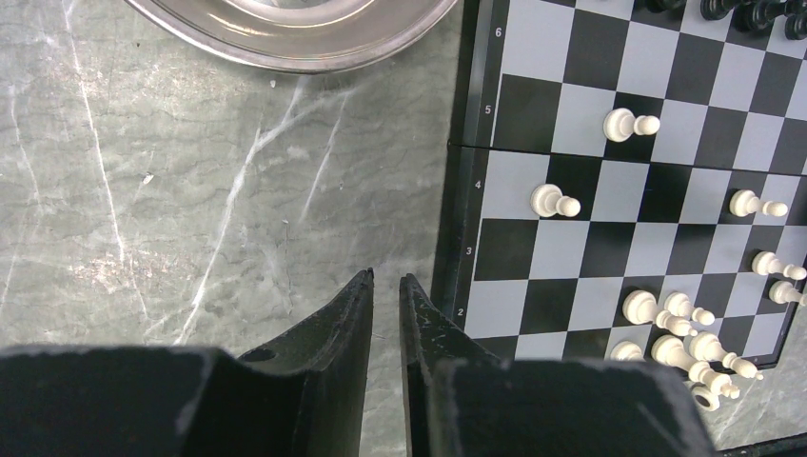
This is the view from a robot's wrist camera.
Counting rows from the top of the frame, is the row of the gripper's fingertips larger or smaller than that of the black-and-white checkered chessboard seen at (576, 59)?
larger
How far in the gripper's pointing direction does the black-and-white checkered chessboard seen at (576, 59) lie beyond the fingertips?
9.9 cm
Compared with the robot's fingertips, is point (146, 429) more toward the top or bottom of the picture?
bottom
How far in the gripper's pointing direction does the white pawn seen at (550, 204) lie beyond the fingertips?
5.3 cm
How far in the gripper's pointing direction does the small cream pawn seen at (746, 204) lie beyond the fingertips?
8.4 cm
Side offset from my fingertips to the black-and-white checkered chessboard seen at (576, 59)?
right 8.5 cm
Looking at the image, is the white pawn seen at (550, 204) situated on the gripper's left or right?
right
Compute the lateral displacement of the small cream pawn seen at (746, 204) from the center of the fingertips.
right 20.7 cm
